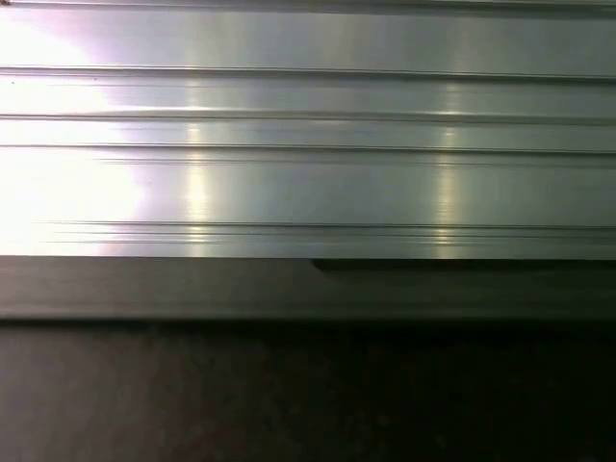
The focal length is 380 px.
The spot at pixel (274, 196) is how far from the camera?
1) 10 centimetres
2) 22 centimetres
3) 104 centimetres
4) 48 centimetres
2
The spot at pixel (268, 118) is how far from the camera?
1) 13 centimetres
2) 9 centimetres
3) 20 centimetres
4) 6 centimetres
3
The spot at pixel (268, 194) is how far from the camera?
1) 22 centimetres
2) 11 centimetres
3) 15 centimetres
1
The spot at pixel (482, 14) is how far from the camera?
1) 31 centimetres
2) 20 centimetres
2
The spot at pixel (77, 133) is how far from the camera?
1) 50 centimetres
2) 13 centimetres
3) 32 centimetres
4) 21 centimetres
4
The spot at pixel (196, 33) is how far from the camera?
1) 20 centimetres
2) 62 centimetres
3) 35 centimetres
1
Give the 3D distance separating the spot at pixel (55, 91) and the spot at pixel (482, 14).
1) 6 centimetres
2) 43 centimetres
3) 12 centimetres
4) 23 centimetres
4
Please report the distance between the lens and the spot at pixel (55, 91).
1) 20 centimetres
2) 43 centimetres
1
